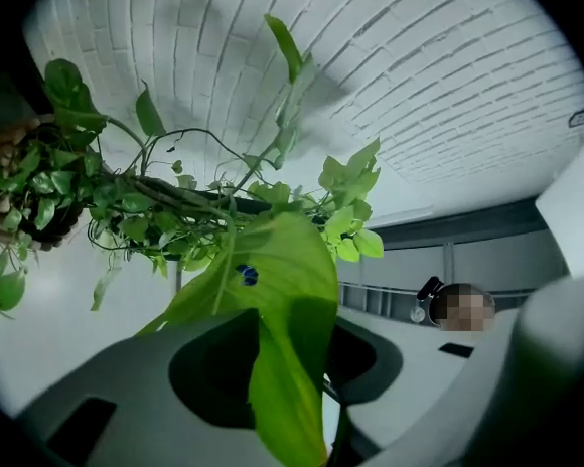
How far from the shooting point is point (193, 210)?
370 mm

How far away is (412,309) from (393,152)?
2112 mm

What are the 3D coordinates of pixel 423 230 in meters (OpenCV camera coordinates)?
(1.872, -0.032, 1.796)

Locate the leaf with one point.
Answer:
(277, 306)

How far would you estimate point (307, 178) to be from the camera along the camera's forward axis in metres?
0.909

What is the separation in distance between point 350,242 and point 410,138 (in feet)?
1.810

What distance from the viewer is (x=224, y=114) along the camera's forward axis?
0.439 meters

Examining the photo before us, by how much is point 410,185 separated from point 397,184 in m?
0.113

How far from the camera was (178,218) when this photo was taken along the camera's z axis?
373 mm

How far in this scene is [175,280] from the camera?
136.80 inches

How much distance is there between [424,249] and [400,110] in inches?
75.20

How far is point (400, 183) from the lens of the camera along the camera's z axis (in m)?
0.890

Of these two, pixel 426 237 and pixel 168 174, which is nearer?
pixel 168 174

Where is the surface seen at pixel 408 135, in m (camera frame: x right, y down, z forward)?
(0.493, -0.410, 0.486)

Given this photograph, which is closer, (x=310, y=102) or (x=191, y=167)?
(x=310, y=102)

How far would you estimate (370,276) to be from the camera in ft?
7.330

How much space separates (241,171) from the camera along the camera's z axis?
82.6 centimetres

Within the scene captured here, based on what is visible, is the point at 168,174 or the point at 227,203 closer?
the point at 227,203
